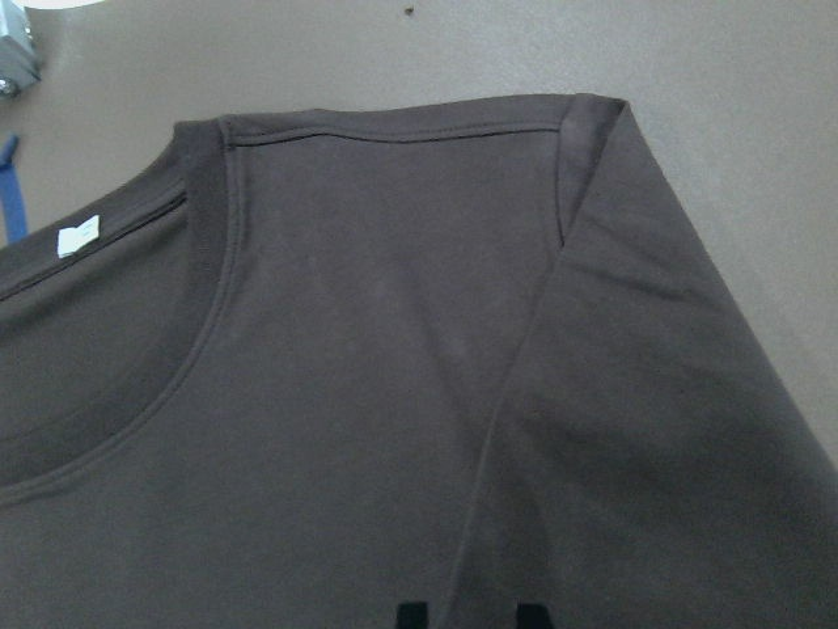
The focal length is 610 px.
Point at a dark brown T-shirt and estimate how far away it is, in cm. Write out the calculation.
Pixel: (362, 363)
Edge pixels: (419, 106), (419, 602)
Size in pixels = 602 - 106 = 496 px
True size ≈ 17.2 cm
Depth = focal length * true size / size in pixels = 610 * 17.2 / 496 = 21.2 cm
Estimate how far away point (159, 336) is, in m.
0.225
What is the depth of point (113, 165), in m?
0.251
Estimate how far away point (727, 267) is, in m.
0.191
